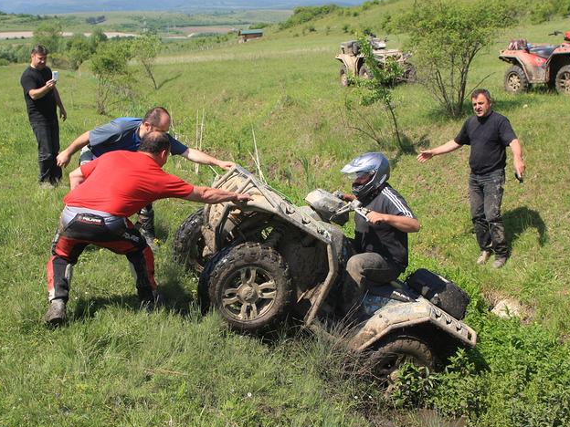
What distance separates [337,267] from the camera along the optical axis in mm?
5261

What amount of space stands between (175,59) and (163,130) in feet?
123

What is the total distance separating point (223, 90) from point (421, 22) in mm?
11241

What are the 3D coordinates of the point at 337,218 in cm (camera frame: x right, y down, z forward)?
(48, 5, 567)

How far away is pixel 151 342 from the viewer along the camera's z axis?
5006mm

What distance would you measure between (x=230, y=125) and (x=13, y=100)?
11573 mm

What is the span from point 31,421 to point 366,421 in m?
2.56

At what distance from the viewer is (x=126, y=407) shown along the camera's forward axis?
4.25 meters

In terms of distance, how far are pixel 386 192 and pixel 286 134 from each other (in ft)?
30.3

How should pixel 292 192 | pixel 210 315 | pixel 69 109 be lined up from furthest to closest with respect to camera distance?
pixel 69 109 → pixel 292 192 → pixel 210 315

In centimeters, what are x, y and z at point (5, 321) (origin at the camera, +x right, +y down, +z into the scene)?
(-243, 94, 521)

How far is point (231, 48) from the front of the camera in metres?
49.0

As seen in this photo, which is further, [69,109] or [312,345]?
[69,109]

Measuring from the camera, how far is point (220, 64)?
32712mm

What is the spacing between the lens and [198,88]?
79.2 ft

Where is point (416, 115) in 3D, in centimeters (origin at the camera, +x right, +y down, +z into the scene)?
(277, -208, 1306)

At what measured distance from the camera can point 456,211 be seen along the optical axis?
9373 millimetres

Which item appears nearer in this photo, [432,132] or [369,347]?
[369,347]

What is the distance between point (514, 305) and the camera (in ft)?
23.8

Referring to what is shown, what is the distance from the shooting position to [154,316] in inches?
213

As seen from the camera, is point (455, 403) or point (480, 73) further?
point (480, 73)

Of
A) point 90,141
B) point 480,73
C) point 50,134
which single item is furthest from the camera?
point 480,73

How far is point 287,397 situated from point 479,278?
381 centimetres
